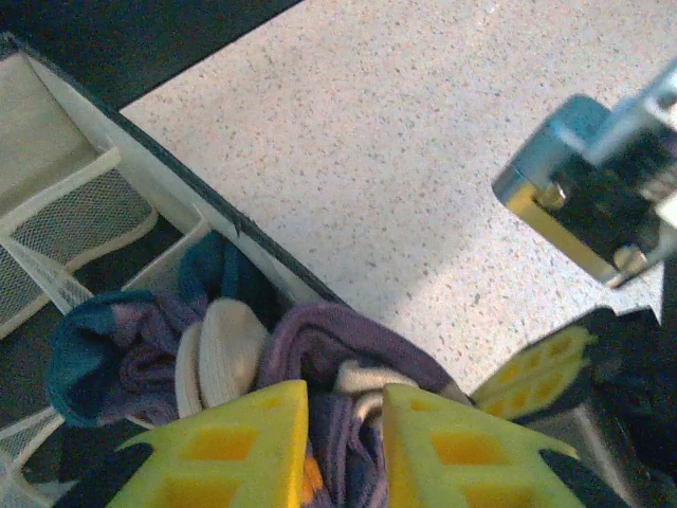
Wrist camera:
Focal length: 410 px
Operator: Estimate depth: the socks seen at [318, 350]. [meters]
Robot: Roughly 0.151 m from the viewpoint.
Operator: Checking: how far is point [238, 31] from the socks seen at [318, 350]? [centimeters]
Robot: My estimate is 31.1 cm.
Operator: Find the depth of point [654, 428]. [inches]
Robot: It's roughly 4.0 in from the lens.
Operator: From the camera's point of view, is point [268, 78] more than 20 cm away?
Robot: Yes.
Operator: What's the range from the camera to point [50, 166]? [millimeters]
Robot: Roughly 232 mm.
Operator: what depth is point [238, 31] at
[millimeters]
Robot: 350 mm from the camera.
